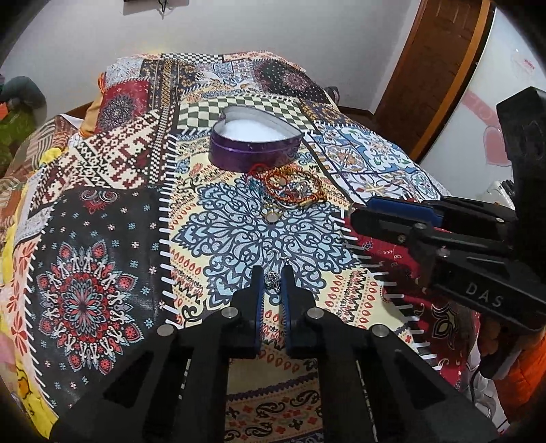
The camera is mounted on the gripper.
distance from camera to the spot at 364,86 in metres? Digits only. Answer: 1.625
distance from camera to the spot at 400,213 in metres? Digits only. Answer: 0.129
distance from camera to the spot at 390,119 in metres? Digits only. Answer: 1.662
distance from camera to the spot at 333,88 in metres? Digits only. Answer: 1.388
